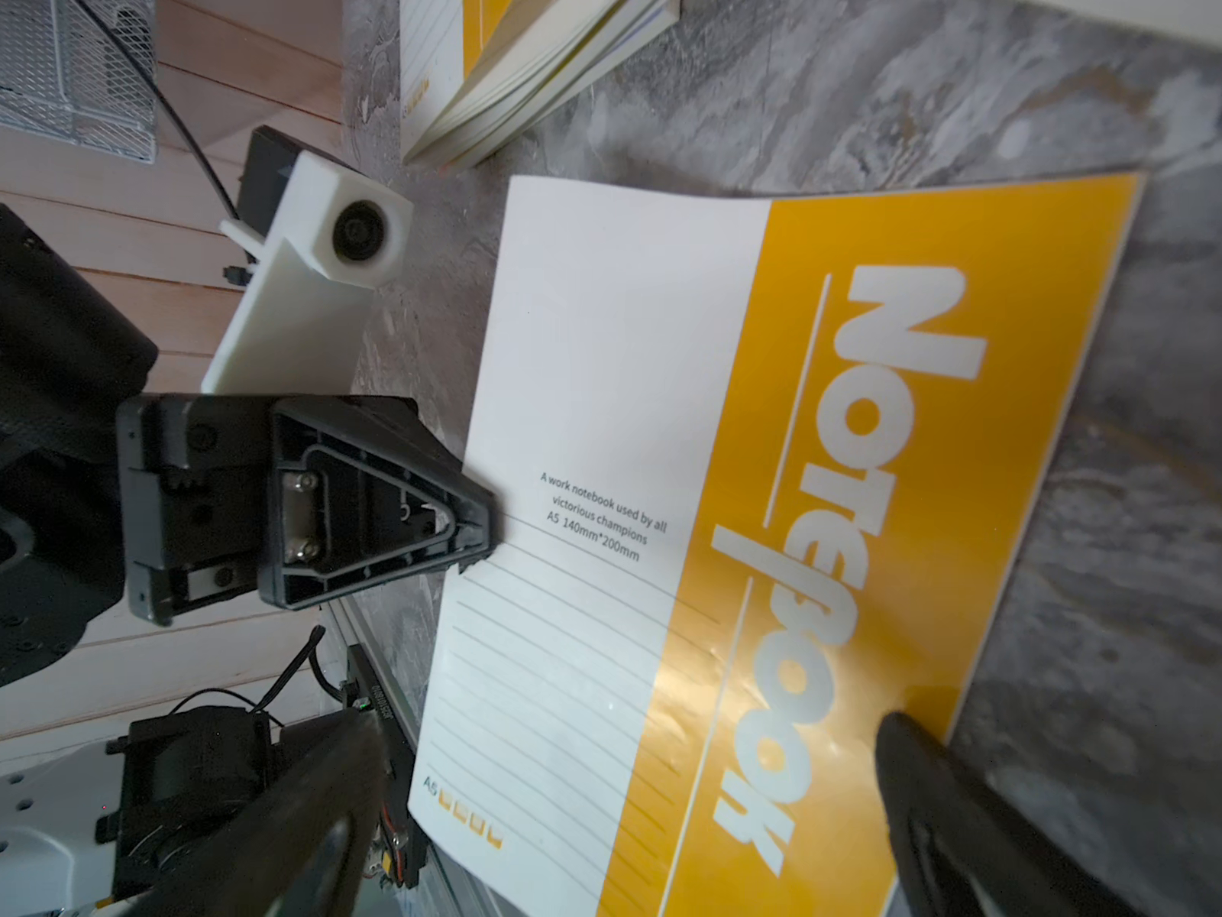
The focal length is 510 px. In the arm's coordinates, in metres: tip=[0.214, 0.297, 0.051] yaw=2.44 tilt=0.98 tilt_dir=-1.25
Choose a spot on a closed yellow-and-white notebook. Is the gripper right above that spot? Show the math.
Closed yellow-and-white notebook: at (725, 475)
Where the gripper would land: (767, 686)
Offset right in the image: about -0.010 m
Offset up in the image: about 0.045 m
Image right, in the arm's axes = (cos(yaw), sin(yaw)) = (cos(2.44), sin(2.44)) = (-0.764, 0.645)
Image up, in the arm's axes = (-sin(yaw), cos(yaw)) = (-0.645, -0.764)
Move = offset right * image right + offset up * image up = -0.010 * (-0.764, 0.645) + 0.045 * (-0.645, -0.764) = (-0.021, -0.041) m
Target = tip + move = (0.214, 0.297) + (-0.021, -0.041) = (0.193, 0.256) m
Length of the move = sqrt((-0.021)^2 + (-0.041)^2) = 0.046 m
Lined up (within 0.02 m)? 0.046 >= 0.02, so no
